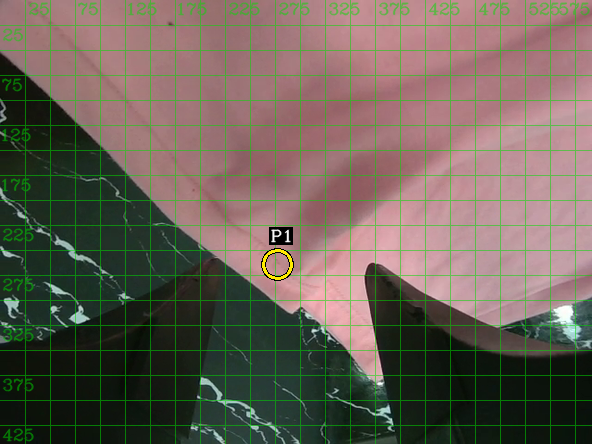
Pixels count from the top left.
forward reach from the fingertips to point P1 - 2.2cm
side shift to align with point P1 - left 0.8cm
